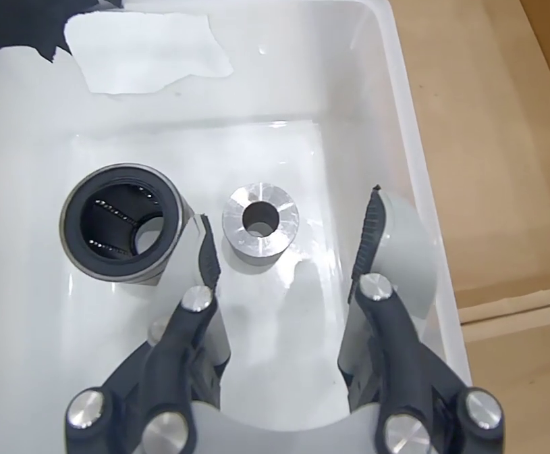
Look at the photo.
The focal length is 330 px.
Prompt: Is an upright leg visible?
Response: No

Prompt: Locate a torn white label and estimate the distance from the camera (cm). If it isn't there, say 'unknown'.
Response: x=149, y=55, 18 cm

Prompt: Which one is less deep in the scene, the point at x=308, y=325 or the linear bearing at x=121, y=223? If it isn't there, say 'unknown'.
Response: Looks like the linear bearing at x=121, y=223.

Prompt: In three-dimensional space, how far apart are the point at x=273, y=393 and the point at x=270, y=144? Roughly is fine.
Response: About 16 cm, straight-line.

